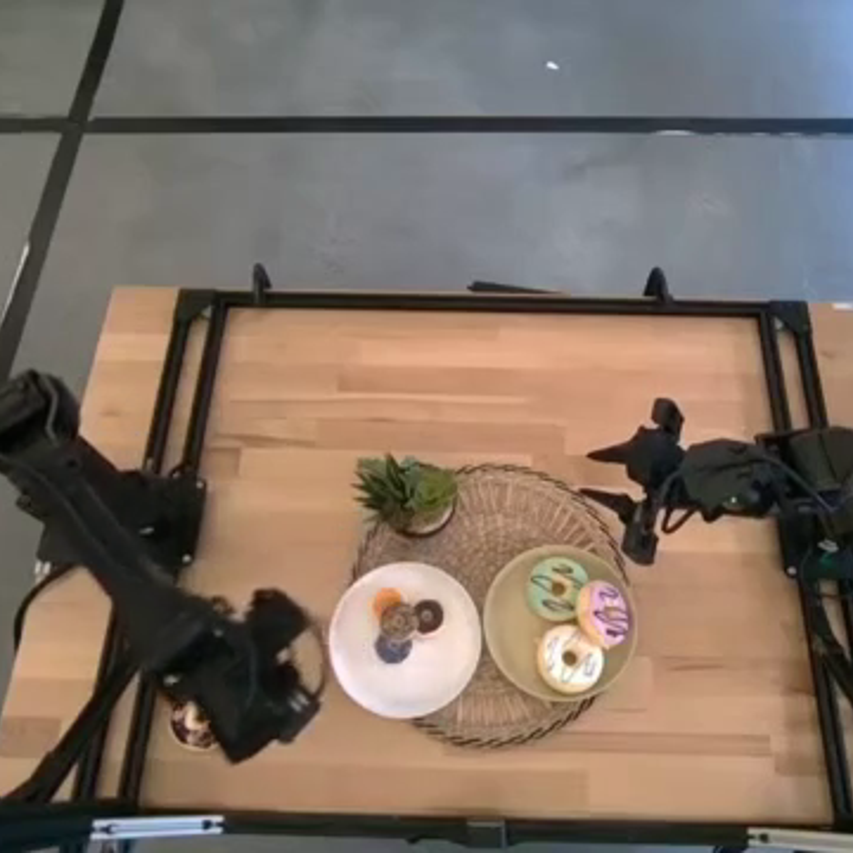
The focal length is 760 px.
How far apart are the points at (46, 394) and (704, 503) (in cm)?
64.9
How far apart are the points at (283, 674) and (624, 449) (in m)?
0.447
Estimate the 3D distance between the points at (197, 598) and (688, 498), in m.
0.491
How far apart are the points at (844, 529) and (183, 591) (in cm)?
74.1
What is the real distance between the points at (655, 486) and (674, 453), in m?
0.048
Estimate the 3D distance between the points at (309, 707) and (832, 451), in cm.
58.1
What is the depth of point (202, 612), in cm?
66.6
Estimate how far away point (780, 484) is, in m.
0.725
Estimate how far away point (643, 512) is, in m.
0.825
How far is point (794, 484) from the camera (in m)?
0.738
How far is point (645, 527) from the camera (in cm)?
79.3
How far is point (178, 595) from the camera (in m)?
0.656
